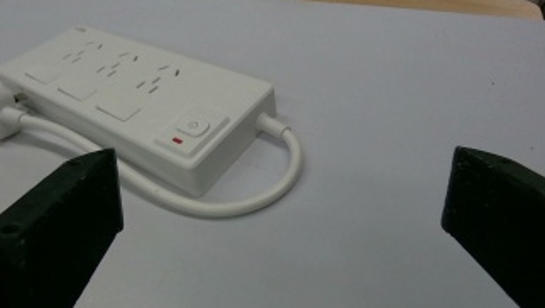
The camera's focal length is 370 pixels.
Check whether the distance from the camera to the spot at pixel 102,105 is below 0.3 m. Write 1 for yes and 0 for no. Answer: 1
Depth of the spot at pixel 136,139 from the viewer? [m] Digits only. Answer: 0.208
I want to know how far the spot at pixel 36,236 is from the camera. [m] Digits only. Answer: 0.061
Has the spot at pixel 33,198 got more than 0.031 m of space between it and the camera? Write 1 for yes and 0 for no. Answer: 1
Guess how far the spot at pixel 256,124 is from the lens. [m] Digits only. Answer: 0.233
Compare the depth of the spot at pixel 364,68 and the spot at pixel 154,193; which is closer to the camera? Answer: spot at pixel 154,193
